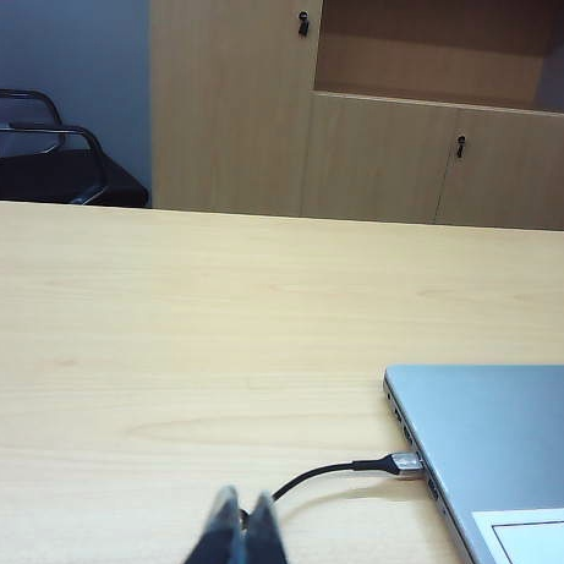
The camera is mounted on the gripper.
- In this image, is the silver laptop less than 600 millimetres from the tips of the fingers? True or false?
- True
